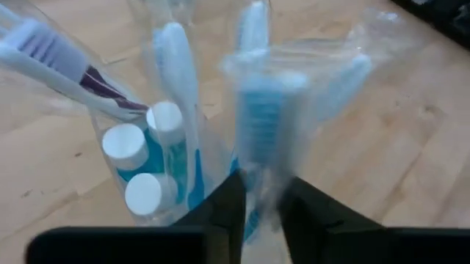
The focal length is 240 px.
Q1. For alignment with the round white cap at pixel x=123, y=142, how should the TCP move sideways and vertically in the tool frame?
A1. 7.4 cm left, 0.6 cm up

Q2. how much up/down does the arm need to go, in the end effector's frame, to face the toothbrush at pixel x=38, y=52 straight on
A2. 5.4 cm up

Q3. How far is it, along the gripper's heading, from the fingertips to the round white cap at pixel x=123, y=142?
A3. 2.6 cm

